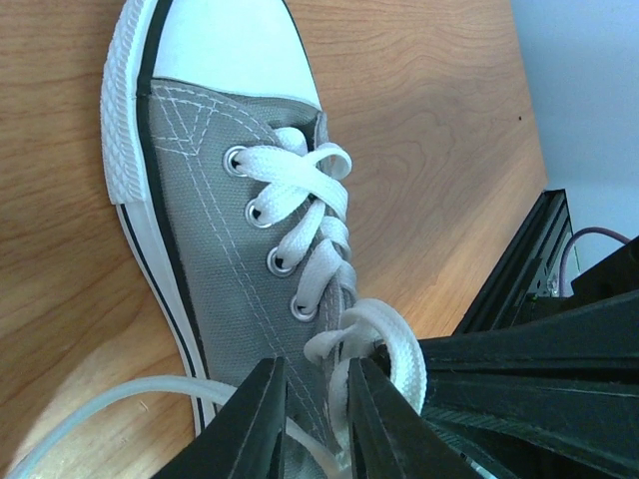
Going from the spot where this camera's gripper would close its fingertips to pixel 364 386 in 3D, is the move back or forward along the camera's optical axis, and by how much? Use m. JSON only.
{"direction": "back", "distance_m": 0.018}

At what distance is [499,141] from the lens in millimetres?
425

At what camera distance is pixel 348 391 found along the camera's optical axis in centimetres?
8.8

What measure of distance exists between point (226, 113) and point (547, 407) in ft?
0.356

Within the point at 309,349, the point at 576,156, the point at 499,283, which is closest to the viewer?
the point at 309,349

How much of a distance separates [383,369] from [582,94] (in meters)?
0.627

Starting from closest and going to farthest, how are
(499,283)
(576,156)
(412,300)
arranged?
(412,300)
(499,283)
(576,156)

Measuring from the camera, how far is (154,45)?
0.366ft

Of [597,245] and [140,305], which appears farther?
[597,245]

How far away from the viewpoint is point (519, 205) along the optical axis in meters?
0.460

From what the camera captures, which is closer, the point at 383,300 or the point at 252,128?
the point at 252,128

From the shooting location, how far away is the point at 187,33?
0.371 ft

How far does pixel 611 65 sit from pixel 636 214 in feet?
0.714

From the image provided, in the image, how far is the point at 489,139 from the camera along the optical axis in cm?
40.4

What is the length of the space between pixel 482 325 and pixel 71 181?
0.332 metres

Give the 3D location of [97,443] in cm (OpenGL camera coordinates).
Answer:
(-6.8, -6.3, -12.0)

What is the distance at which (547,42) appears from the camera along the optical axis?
1.796ft

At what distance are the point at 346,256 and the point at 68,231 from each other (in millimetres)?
87

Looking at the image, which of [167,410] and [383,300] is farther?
[383,300]

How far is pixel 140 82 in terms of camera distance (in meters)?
0.111

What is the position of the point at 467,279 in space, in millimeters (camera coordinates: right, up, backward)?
(130, -33, -332)

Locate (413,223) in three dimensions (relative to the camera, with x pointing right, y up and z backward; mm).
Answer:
(69, 13, -274)

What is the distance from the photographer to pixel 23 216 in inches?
4.40

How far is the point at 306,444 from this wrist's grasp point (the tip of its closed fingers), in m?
0.022

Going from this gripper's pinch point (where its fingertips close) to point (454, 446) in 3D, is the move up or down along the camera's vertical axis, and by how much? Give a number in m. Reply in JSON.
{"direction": "down", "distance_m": 0.022}

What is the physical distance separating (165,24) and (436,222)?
0.236 meters

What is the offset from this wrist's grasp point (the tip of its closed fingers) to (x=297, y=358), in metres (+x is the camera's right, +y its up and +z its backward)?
(-0.006, -0.002, -0.025)
